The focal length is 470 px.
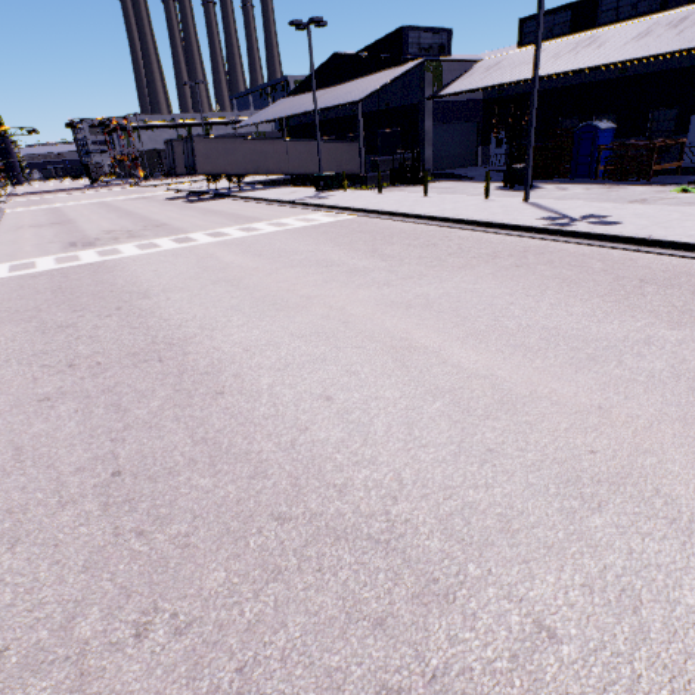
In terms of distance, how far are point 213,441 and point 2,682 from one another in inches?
106

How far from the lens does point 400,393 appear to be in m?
6.08

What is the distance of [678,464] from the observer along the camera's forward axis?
4.48m

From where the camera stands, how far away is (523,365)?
6.57m

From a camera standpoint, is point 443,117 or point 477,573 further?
point 443,117

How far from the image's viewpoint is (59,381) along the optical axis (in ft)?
23.4

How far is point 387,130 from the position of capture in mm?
39779

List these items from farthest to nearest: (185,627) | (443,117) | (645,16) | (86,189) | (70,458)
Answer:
(86,189) → (443,117) → (645,16) → (70,458) → (185,627)

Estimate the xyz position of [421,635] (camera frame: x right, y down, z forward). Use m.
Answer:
(0.48, 1.88, 3.09)

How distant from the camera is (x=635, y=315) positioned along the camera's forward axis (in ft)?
26.2

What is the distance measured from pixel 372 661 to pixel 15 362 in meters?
7.92

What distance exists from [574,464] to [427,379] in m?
2.21

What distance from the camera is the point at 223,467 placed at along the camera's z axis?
489cm

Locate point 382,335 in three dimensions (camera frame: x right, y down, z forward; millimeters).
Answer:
(584, -197, 7923)

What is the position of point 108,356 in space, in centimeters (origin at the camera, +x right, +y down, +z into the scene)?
(-407, 15, 793)

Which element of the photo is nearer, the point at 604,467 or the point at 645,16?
the point at 604,467

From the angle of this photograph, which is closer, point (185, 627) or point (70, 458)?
point (185, 627)

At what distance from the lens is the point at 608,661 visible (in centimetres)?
287

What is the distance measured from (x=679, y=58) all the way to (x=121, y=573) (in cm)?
3543

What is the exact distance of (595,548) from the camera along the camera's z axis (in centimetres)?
365

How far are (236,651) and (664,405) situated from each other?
200 inches

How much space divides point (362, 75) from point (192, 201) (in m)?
18.3

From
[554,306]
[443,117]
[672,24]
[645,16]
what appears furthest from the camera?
[443,117]
